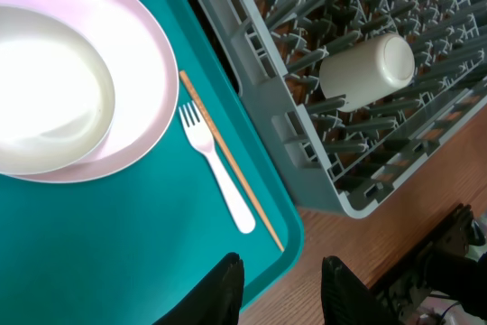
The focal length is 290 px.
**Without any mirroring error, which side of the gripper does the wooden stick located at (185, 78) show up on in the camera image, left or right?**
left

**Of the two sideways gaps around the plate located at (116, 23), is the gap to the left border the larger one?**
no

